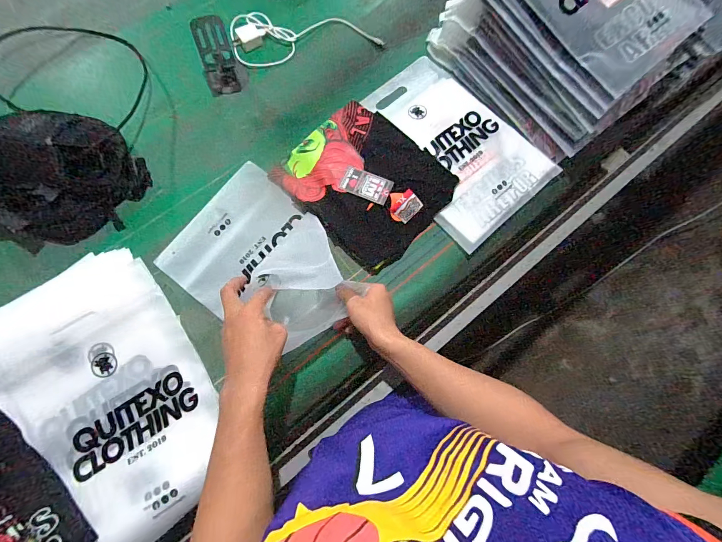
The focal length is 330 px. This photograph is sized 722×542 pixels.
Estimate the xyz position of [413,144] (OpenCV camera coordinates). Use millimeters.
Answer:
(98, -236, 624)

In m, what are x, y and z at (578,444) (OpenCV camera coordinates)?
(0.222, 0.177, 0.340)

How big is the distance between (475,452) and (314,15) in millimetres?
877

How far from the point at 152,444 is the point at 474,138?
0.737 metres

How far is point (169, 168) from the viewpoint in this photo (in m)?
0.636

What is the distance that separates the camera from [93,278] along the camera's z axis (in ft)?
1.680

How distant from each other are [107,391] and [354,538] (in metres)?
0.457

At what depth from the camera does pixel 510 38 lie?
0.560 m

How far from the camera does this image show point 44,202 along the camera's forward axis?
57.7 cm

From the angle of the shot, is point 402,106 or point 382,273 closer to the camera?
point 382,273

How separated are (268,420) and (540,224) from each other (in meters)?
0.579

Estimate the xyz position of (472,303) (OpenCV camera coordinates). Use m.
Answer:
(0.193, 0.057, 0.577)

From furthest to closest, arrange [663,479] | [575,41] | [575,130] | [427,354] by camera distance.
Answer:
[575,130] → [575,41] → [427,354] → [663,479]

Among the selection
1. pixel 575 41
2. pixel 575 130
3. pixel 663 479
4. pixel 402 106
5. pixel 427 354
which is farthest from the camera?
pixel 402 106

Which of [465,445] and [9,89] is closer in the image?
[465,445]

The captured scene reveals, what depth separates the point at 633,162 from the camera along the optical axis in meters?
0.640

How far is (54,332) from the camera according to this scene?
1.645 feet

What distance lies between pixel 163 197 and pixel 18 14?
559 millimetres

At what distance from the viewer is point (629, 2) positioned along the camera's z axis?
496 millimetres

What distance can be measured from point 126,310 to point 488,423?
53.5 cm

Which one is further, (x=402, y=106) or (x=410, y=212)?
(x=402, y=106)

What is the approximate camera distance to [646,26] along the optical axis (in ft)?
1.625

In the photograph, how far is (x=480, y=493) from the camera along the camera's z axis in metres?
0.268
